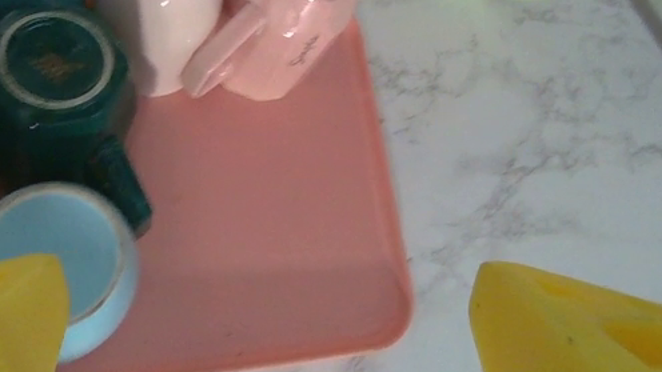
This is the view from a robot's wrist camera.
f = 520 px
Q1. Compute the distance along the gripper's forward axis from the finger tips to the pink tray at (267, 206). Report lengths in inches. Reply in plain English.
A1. In the gripper's forward direction, the gap from the tips to the pink tray at (267, 206) measures 8.3 inches.

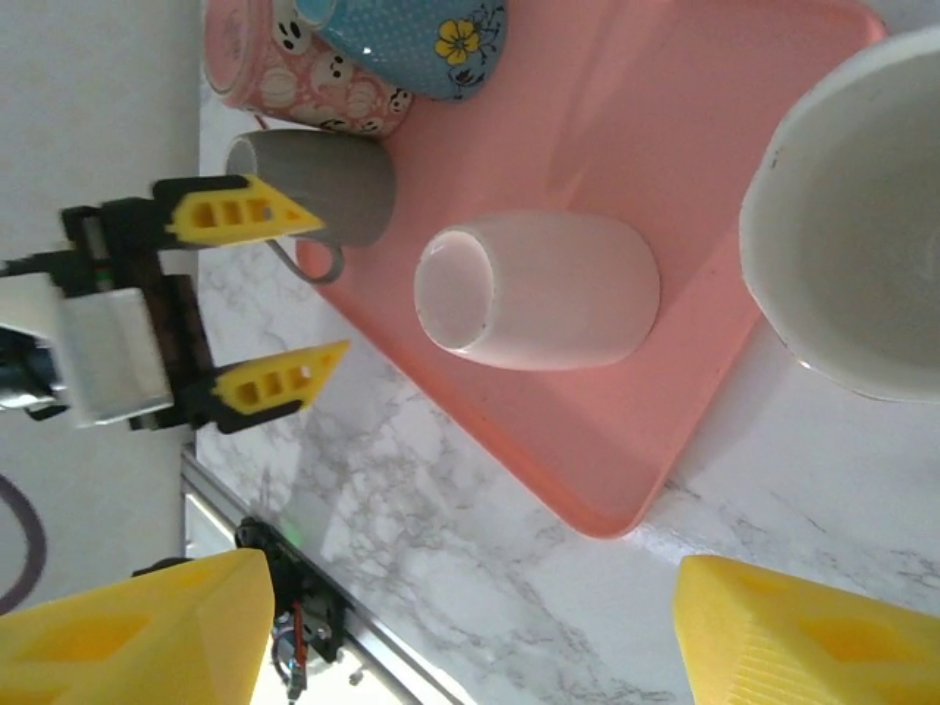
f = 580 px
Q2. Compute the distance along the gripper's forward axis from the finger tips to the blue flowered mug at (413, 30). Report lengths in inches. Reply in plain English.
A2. In the gripper's forward direction, the gap from the tips to the blue flowered mug at (413, 30) measures 11.3 inches.

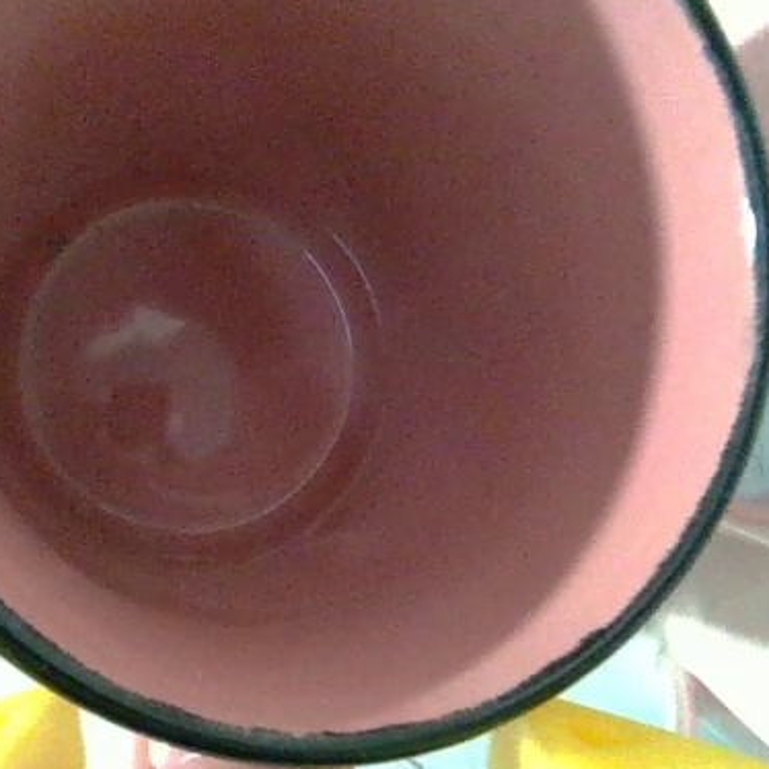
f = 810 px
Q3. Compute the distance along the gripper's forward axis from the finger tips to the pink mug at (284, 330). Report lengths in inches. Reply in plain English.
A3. In the gripper's forward direction, the gap from the tips to the pink mug at (284, 330) measures 3.9 inches.

